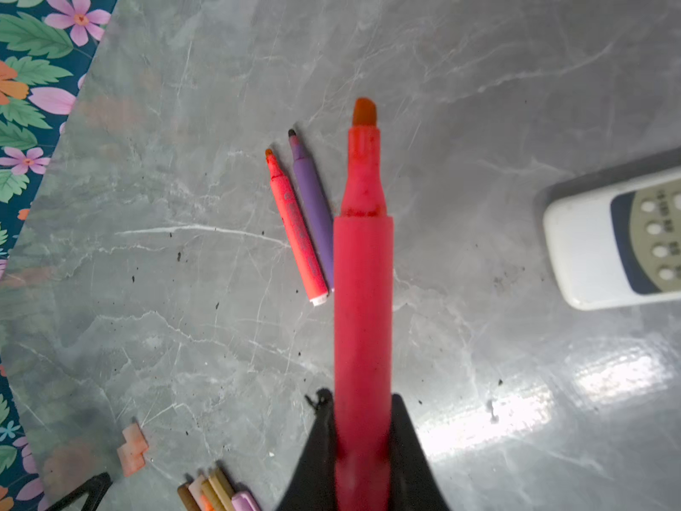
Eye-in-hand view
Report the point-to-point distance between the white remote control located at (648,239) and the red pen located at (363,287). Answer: The real-world distance between the white remote control located at (648,239) and the red pen located at (363,287) is approximately 15 centimeters.
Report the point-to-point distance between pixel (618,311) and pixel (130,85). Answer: The real-world distance between pixel (618,311) and pixel (130,85) is approximately 48 centimeters.
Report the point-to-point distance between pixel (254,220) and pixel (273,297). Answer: The real-world distance between pixel (254,220) and pixel (273,297) is approximately 7 centimeters.
